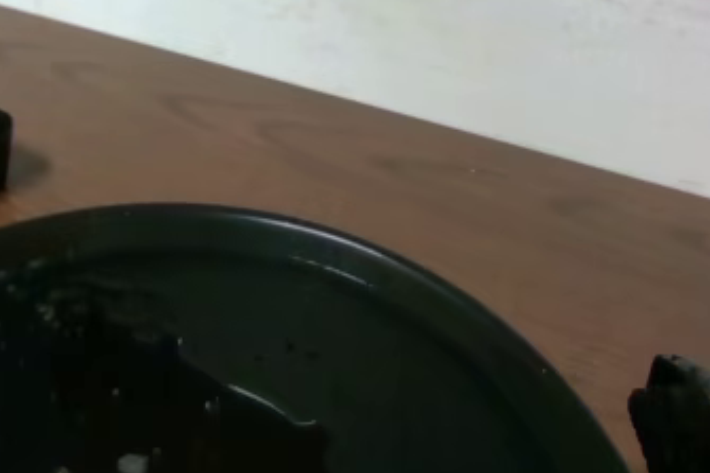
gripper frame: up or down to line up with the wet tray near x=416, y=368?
down
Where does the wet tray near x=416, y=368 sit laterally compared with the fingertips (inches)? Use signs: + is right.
2.6
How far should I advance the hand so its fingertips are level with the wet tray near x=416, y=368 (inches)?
7.9
